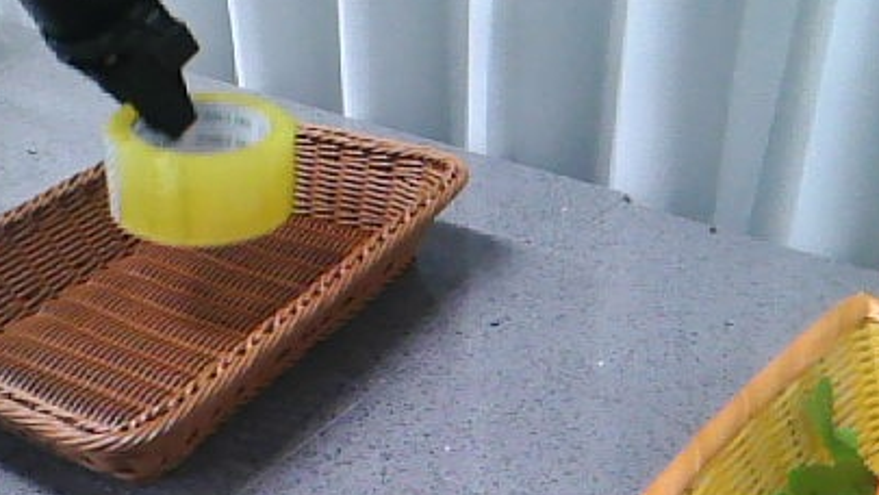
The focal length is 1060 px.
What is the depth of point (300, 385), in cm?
61.3
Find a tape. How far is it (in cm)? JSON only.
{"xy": [213, 185], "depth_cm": 59.5}
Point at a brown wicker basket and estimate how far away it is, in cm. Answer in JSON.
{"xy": [107, 344], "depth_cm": 64.5}
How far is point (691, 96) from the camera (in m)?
0.736
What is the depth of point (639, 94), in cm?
75.6
